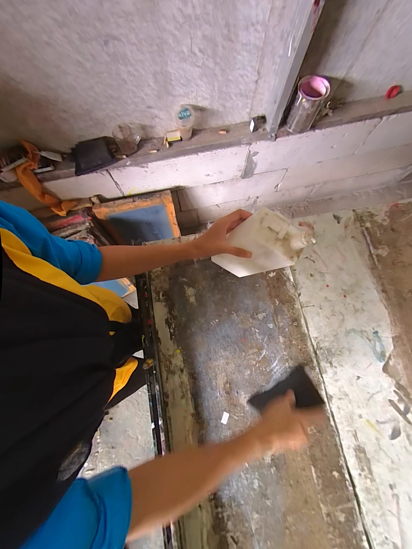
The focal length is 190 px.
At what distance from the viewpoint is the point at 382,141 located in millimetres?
995

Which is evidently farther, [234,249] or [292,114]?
[292,114]

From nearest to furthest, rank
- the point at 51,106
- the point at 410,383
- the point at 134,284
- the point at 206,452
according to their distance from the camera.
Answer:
the point at 206,452 < the point at 410,383 < the point at 51,106 < the point at 134,284

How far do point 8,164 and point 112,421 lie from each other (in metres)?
1.33

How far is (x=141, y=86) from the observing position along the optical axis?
2.008 ft

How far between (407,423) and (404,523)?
18.4 cm

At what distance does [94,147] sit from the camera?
74.6 centimetres

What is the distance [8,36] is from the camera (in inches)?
18.36

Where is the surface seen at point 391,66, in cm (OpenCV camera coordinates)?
(69.9, -78.1, 73.2)

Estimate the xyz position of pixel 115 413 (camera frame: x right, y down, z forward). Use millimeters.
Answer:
(-538, 823, 1155)

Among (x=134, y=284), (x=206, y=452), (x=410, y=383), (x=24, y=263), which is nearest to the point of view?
(x=24, y=263)

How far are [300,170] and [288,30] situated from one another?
590 mm

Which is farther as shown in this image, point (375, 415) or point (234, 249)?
point (375, 415)

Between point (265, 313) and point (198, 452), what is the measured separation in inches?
12.03

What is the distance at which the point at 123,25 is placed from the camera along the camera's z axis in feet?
1.59

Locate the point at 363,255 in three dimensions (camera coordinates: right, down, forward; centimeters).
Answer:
(41.9, -5.1, 51.9)

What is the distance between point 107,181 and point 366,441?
1.18 metres

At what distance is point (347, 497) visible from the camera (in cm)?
40.6

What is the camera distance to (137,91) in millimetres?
623

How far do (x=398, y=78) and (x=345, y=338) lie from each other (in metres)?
1.07

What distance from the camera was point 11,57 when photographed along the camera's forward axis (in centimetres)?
49.9

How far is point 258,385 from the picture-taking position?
0.45 metres
